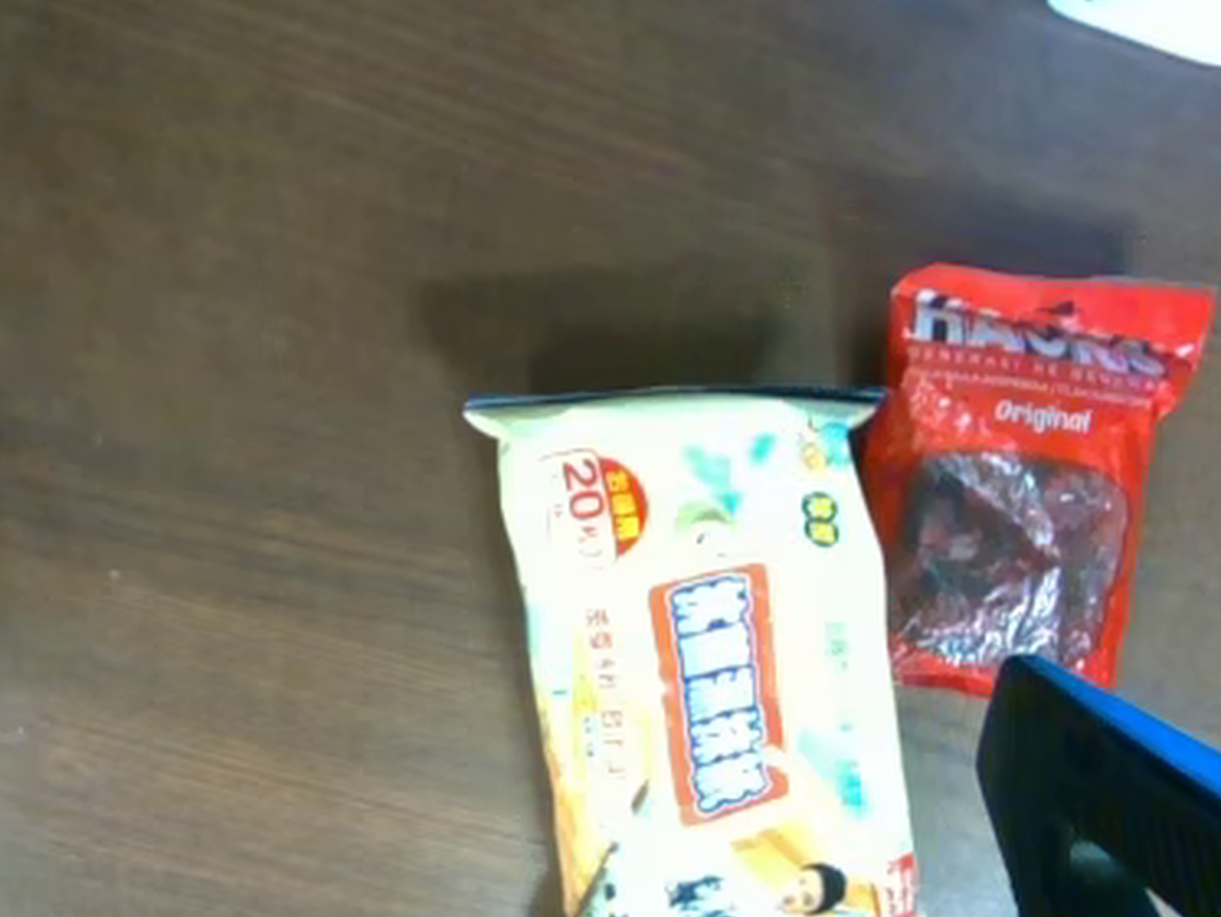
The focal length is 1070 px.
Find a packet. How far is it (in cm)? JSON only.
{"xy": [689, 532], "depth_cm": 34.2}
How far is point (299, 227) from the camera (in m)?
0.369
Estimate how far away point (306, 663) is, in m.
0.374
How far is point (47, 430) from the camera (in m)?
0.364
